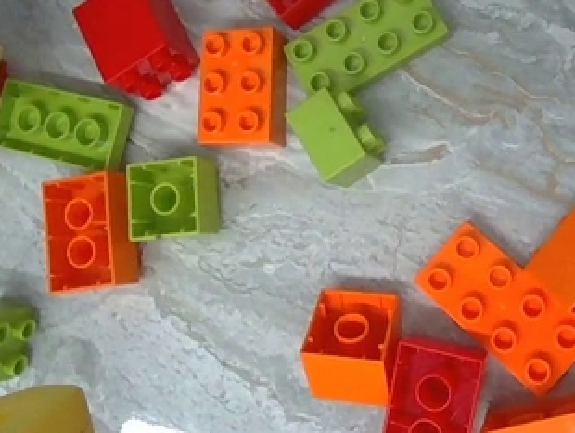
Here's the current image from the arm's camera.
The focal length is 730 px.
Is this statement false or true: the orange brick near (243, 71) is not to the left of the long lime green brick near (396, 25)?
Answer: false
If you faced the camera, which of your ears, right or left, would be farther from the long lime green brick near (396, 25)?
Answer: right
